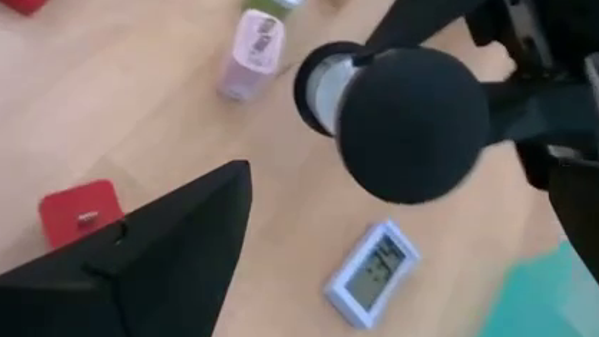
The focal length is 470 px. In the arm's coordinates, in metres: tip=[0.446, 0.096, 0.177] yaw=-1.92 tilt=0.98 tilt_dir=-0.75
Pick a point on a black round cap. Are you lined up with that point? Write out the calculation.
Black round cap: pixel (414, 112)
Where the gripper would land if lowered vertically: (207, 286)
Offset right in the picture ~ 0.011 m
Offset up in the picture ~ 0.026 m
Picture right, in the arm's axes = (cos(yaw), sin(yaw)) = (cos(-1.92), sin(-1.92)) = (-0.342, -0.940)
Picture up, in the arm's axes = (-sin(yaw), cos(yaw)) = (0.940, -0.342)
Move = offset right * picture right + offset up * picture up = 0.011 * (-0.342, -0.940) + 0.026 * (0.940, -0.342) = (0.021, -0.019) m
New position = tip + move = (0.446, 0.096) + (0.021, -0.019) = (0.467, 0.077) m
Distance to move = sqrt(0.021**2 + (-0.019)**2) = 0.028 m
Lined up (within 0.02 m)? 0.028 >= 0.02, so no
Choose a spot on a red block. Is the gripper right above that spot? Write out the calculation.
Red block: pixel (80, 210)
Where the gripper would land if lowered vertically: (207, 286)
Offset right in the picture ~ -0.069 m
Offset up in the picture ~ 0.017 m
Picture right, in the arm's axes = (cos(yaw), sin(yaw)) = (cos(-1.92), sin(-1.92)) = (-0.342, -0.940)
Picture up, in the arm's axes = (-sin(yaw), cos(yaw)) = (0.940, -0.342)
Move = offset right * picture right + offset up * picture up = -0.069 * (-0.342, -0.940) + 0.017 * (0.940, -0.342) = (0.040, 0.059) m
New position = tip + move = (0.446, 0.096) + (0.040, 0.059) = (0.486, 0.155) m
Distance to move = sqrt(0.040**2 + 0.059**2) = 0.071 m
Lined up (within 0.02 m)? 0.071 >= 0.02, so no
